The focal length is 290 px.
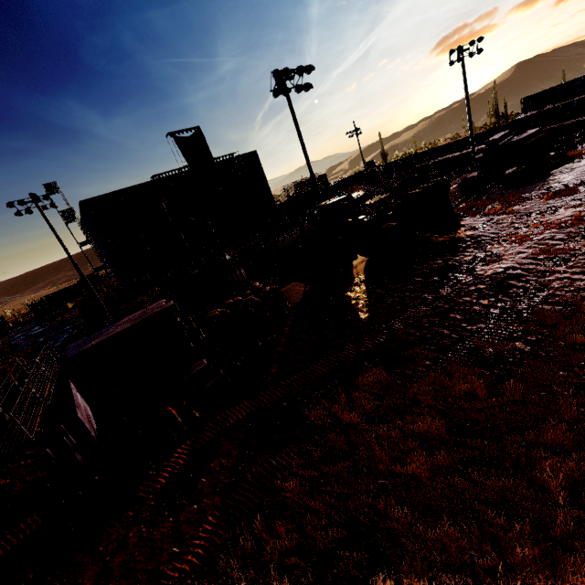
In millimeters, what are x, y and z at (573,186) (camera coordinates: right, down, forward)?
(16531, -6263, 17203)

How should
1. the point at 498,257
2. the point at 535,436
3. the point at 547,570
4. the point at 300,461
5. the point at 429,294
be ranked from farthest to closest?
the point at 498,257 → the point at 429,294 → the point at 300,461 → the point at 535,436 → the point at 547,570

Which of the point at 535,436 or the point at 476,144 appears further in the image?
the point at 476,144

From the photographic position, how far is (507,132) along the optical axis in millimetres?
24781

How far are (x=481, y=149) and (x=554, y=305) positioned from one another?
54.5 metres

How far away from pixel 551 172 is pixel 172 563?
2998cm

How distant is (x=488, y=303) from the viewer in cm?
974

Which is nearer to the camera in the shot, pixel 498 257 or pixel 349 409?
pixel 349 409

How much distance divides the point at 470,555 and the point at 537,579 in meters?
0.76

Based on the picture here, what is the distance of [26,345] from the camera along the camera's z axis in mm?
31031

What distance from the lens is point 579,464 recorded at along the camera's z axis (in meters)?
4.80

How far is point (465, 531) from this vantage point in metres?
4.52

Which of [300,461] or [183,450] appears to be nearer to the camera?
[300,461]

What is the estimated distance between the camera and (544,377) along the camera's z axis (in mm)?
6516

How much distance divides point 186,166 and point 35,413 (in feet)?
102

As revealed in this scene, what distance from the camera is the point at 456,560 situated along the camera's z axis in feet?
14.3

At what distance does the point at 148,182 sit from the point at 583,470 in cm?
4159

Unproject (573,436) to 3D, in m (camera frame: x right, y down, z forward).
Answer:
(5.03, 2.57, 5.23)

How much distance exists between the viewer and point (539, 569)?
3.98 metres

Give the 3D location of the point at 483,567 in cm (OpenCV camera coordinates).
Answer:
(272, 392, 417)

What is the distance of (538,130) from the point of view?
76.3 feet

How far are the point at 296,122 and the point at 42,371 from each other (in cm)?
2358

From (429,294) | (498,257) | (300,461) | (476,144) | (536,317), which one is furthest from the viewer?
(476,144)
